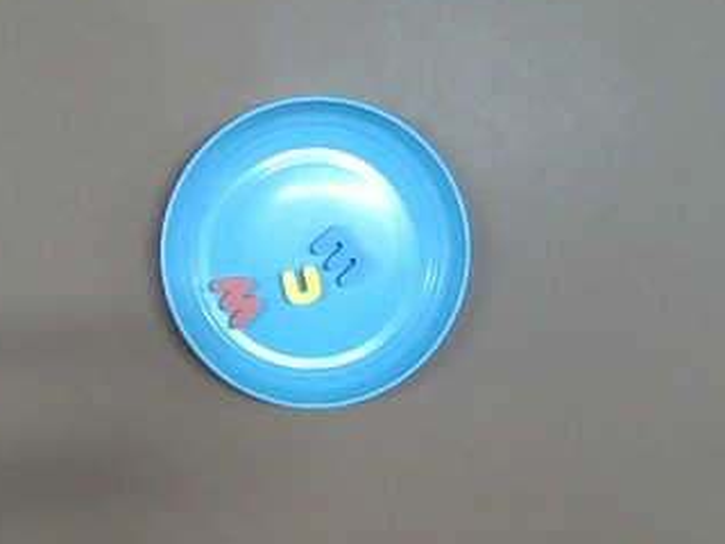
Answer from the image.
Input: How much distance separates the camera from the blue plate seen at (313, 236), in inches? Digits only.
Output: 22.6
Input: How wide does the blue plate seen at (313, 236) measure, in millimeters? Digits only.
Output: 198
